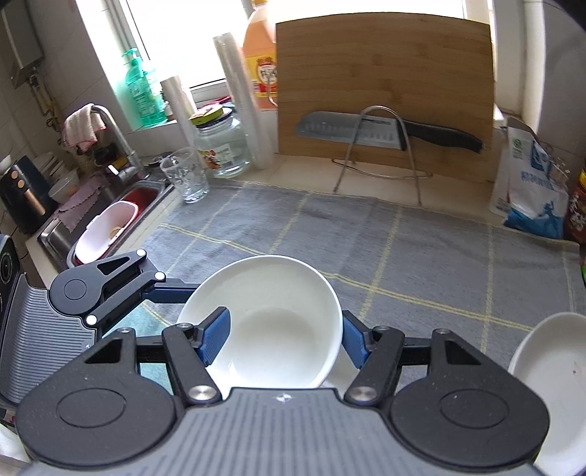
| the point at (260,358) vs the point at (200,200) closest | the point at (260,358) |
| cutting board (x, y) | (385,88) |
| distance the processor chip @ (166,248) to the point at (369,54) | not found |
